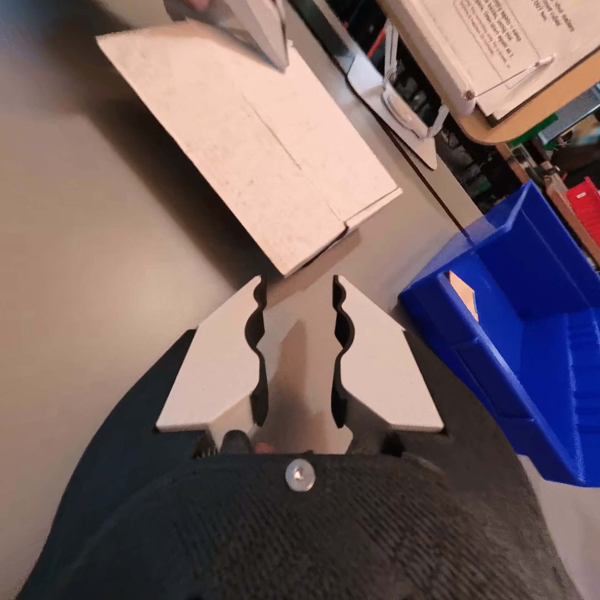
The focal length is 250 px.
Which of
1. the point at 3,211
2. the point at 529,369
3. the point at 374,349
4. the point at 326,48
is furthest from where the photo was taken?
the point at 326,48

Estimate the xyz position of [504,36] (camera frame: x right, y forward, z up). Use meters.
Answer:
(0.245, 0.302, 0.316)

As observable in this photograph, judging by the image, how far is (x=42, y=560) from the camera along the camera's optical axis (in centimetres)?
4.2

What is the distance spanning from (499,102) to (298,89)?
0.972ft

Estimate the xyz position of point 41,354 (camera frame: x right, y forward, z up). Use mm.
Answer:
(-104, 101, -22)

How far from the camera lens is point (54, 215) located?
0.12m

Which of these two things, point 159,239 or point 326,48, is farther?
point 326,48

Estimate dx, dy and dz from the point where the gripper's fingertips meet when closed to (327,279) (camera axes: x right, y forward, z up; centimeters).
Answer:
(2.3, 5.4, 0.2)

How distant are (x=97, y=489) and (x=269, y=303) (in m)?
0.12

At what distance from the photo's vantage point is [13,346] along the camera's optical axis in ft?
0.32

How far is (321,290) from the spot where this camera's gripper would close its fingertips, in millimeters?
49

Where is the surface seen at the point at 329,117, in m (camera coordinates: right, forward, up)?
(0.023, 0.197, 0.143)

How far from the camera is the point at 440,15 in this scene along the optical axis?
314 millimetres

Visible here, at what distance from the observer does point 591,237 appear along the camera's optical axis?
1.29 metres

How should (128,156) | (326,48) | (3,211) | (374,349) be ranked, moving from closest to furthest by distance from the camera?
(374,349) → (3,211) → (128,156) → (326,48)

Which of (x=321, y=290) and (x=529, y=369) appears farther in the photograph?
(x=529, y=369)

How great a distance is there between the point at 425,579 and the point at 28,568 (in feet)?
0.40

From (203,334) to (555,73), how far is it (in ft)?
1.59

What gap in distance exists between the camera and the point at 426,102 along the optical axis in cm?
257.8

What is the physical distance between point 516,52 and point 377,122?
17.1 centimetres

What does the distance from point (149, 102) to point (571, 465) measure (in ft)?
1.24

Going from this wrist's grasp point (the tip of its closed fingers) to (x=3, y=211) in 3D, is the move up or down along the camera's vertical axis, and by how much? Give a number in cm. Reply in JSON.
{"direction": "up", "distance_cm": 2.5}

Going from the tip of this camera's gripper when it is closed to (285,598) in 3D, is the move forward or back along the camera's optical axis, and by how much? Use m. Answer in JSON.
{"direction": "back", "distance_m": 0.116}

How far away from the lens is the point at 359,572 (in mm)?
39

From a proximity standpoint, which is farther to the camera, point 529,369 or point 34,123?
point 529,369

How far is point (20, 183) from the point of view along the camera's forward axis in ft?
0.39

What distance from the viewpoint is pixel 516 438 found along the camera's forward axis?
21.6 centimetres
